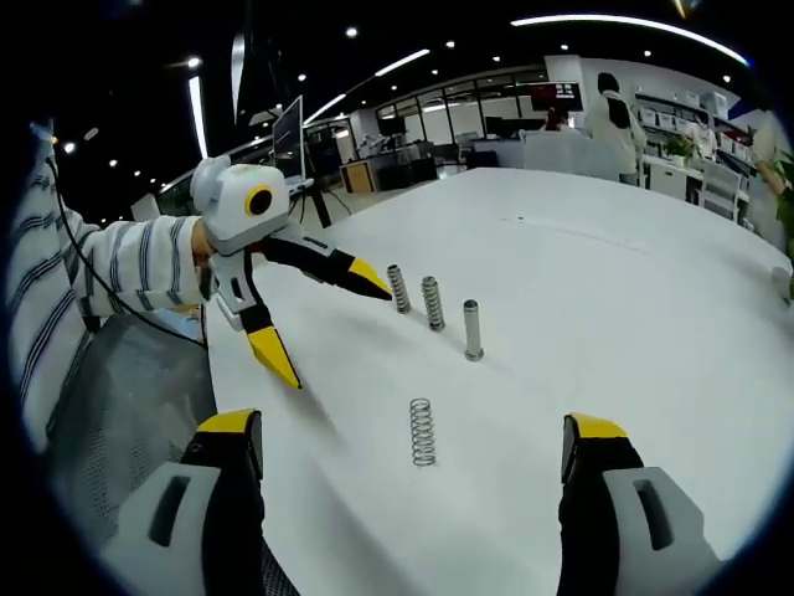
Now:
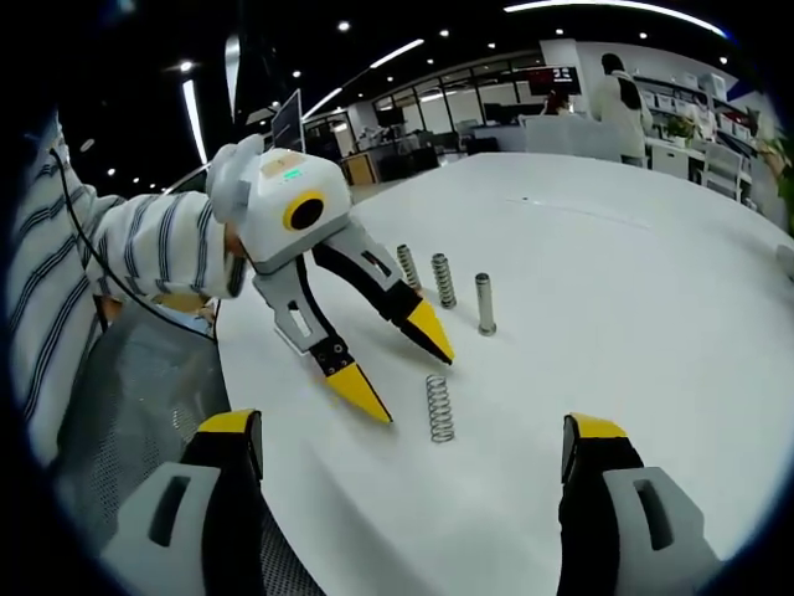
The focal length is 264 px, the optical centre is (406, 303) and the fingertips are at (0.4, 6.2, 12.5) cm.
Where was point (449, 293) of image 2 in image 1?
[438, 316]
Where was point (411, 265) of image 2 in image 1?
[401, 285]
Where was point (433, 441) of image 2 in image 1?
[415, 464]
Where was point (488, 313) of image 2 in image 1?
[475, 339]
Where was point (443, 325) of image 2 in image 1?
[430, 349]
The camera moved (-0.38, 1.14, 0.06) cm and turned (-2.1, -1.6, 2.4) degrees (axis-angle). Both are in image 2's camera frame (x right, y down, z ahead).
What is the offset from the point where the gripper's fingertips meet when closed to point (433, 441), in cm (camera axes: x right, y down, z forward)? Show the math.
In image 1: (415, 464)
Lens distortion: too large to triangulate
Depth by eye ≈ 16.5 cm
Right of the camera ≈ 1.9 cm
Down from the camera ≈ 9.6 cm
From the fingertips = (right, down, depth) - fingertips = (1.9, 9.6, 16.5) - (0.4, 6.2, 12.5) = (1.5, 3.4, 4.0) cm
Would closing now pinch that exact spot? no
